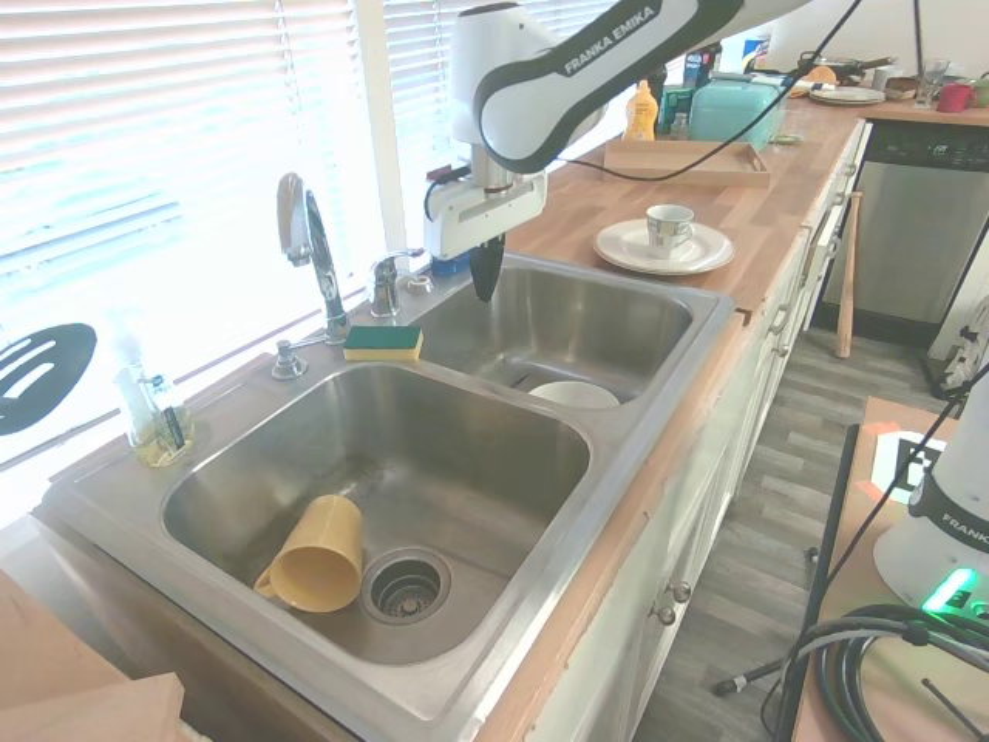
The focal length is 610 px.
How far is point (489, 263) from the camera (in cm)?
79.8
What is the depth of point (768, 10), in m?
0.489
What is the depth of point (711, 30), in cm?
48.5
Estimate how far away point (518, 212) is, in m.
0.788
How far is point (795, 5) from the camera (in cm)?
49.7
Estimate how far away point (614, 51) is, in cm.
50.4
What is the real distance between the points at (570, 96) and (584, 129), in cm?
8.1
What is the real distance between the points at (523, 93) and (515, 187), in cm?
22.6
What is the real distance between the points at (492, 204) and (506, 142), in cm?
18.1
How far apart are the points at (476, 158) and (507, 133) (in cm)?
13.2
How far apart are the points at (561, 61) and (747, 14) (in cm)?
14.9
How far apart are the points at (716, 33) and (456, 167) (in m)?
0.314
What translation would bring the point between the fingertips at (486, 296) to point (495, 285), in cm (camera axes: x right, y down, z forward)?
1.3, -1.3, -1.3
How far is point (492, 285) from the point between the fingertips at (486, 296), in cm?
2.3
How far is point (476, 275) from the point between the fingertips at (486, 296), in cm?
3.9
